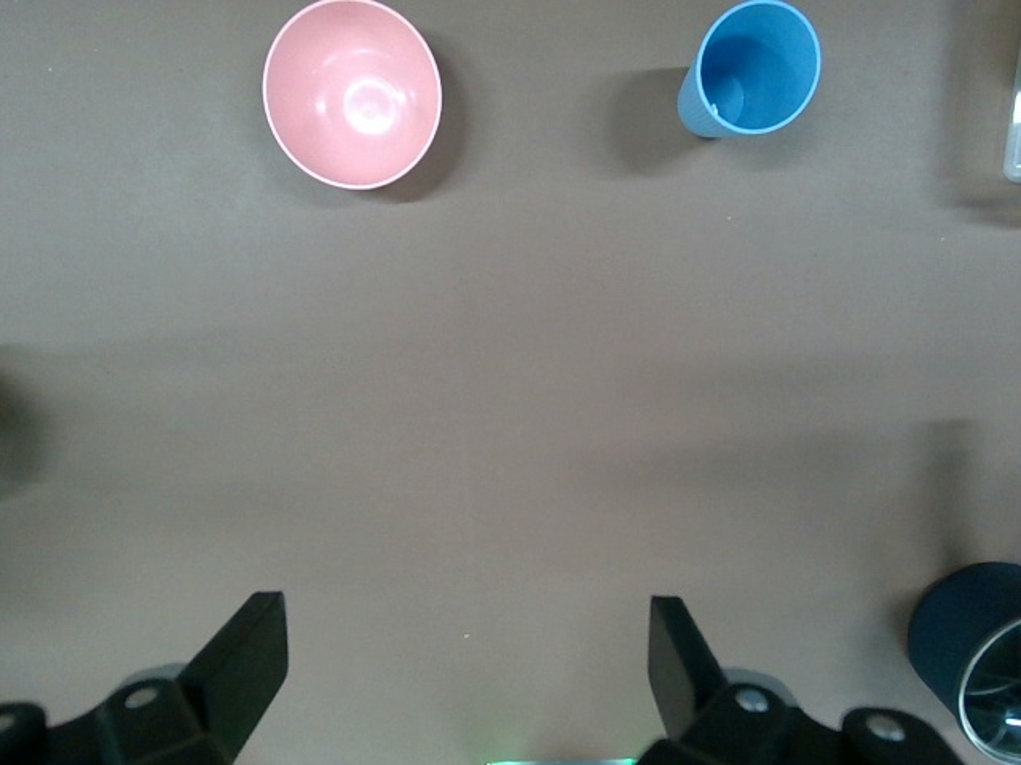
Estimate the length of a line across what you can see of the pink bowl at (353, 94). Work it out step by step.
True size: about 13.6 cm
Edge pixels: (264, 94), (441, 94)
Size in pixels = 441 - 264 = 177 px
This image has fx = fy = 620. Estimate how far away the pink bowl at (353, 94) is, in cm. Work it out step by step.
Distance = focal length * true size / size in pixels = 620 * 13.6 / 177 = 47.6 cm
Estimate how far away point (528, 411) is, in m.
0.58
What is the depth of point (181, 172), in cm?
53.3
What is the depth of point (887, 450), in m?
0.58
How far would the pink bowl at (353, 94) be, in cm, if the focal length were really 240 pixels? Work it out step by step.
Distance = focal length * true size / size in pixels = 240 * 13.6 / 177 = 18.4 cm
